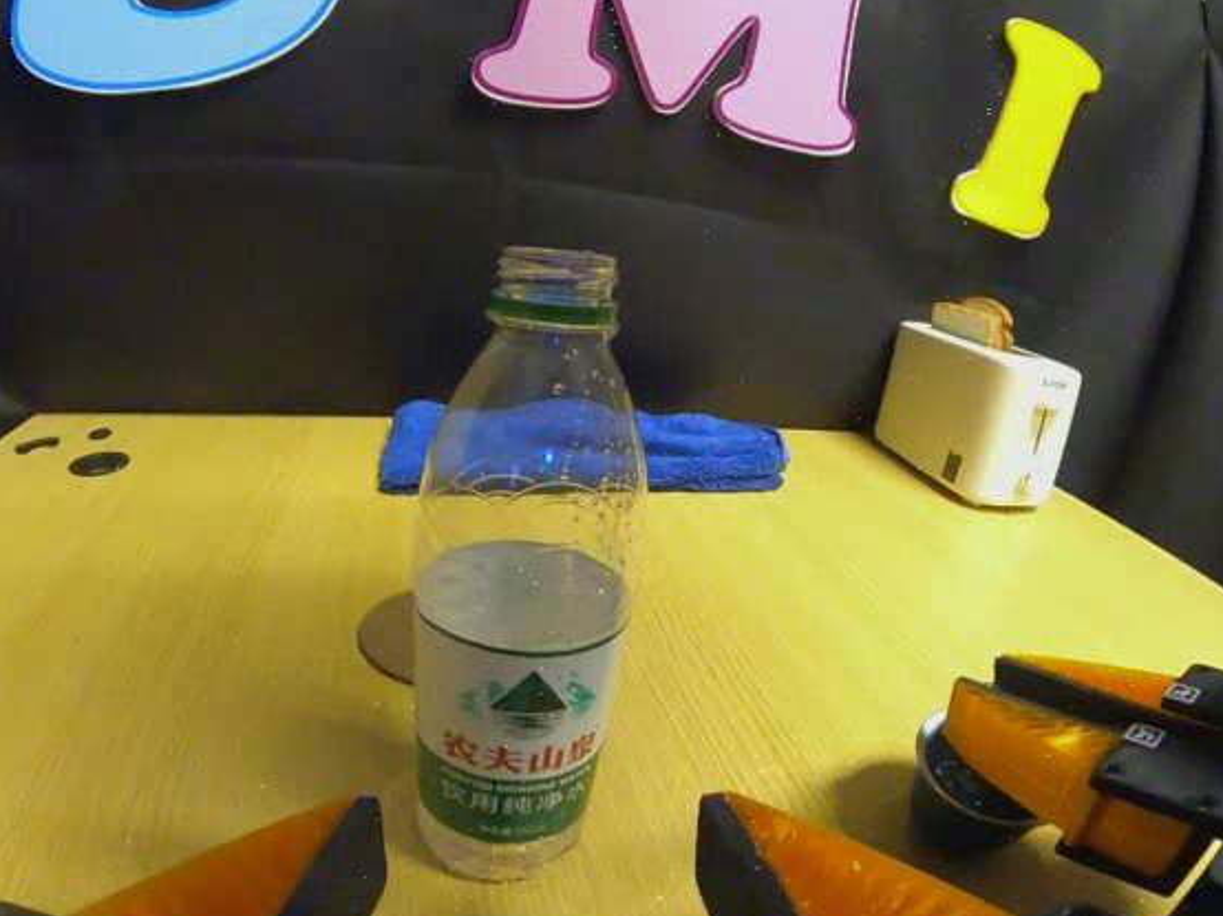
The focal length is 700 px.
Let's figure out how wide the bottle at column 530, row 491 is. ~2.2 inches.
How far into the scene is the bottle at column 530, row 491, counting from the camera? ~6.5 inches.
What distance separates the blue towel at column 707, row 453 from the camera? ~22.5 inches.
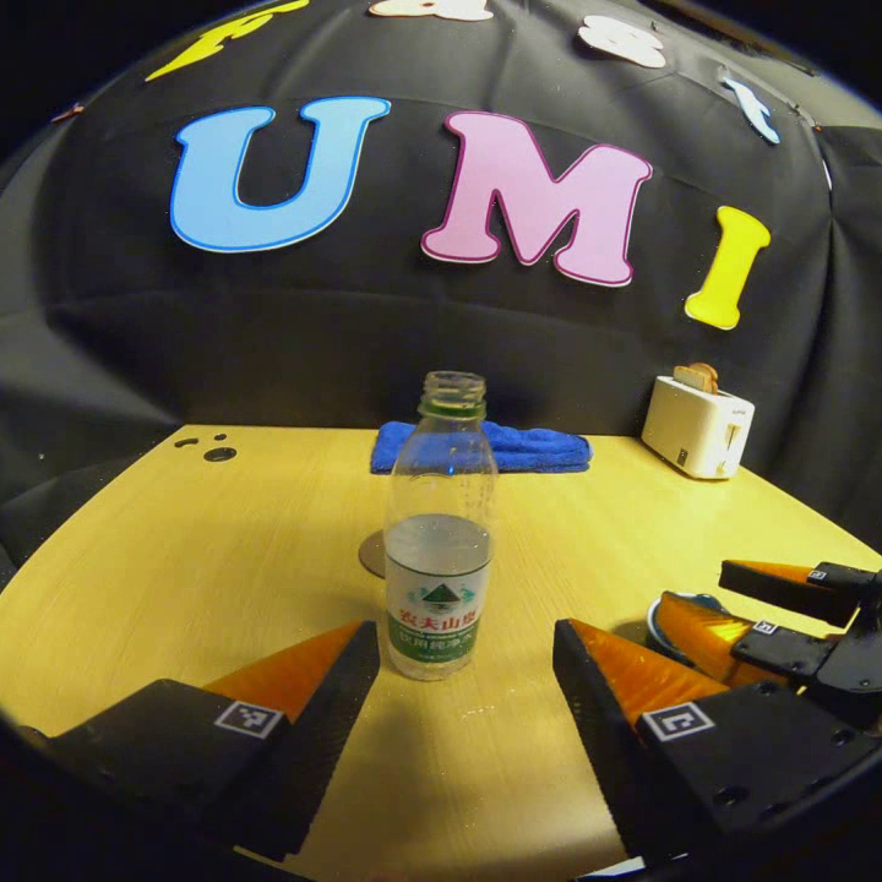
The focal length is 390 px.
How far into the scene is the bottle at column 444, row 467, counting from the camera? ~7.1 inches.
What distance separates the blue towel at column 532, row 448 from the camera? ~23.1 inches.
